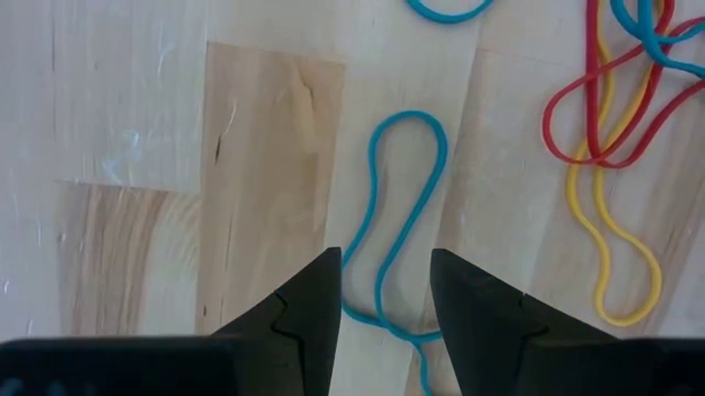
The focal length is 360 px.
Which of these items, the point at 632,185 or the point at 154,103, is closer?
the point at 154,103

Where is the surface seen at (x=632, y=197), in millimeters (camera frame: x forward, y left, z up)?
(149, -117, 2)

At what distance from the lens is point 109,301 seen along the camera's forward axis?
0.123 meters

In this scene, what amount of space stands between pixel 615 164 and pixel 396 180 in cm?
9.1

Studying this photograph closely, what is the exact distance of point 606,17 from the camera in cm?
12.6

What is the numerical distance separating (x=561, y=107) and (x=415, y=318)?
99 millimetres

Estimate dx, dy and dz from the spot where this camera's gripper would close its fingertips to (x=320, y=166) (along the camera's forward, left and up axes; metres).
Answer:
(0.014, 0.022, 0.031)

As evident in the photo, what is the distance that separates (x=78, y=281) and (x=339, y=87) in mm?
110

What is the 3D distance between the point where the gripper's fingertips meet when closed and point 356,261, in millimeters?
27

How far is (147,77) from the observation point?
0.107 m

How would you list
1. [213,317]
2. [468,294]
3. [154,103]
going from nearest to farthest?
1. [468,294]
2. [154,103]
3. [213,317]

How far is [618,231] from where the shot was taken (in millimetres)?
151

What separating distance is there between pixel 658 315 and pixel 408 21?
0.179m

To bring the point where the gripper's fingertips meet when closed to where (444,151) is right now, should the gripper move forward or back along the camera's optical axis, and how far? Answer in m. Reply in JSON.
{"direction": "forward", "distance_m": 0.019}

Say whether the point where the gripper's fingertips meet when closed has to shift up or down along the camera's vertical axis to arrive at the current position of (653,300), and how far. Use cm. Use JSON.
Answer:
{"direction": "down", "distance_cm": 2.8}

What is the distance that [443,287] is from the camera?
94 millimetres

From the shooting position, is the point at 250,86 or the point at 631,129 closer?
the point at 250,86

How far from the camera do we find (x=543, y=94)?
0.130m

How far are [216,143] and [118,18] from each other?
0.143 ft

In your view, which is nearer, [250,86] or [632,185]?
[250,86]

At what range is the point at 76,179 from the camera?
0.365 ft

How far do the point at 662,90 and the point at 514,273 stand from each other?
0.091 m

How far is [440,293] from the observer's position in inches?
3.77

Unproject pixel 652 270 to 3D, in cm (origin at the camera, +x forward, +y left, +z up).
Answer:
(16.1, -13.5, -3.1)

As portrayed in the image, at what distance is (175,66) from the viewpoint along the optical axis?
0.108 metres

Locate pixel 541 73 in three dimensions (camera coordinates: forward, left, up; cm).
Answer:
(12.8, -6.7, 4.6)

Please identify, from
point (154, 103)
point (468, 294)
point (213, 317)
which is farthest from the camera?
point (213, 317)
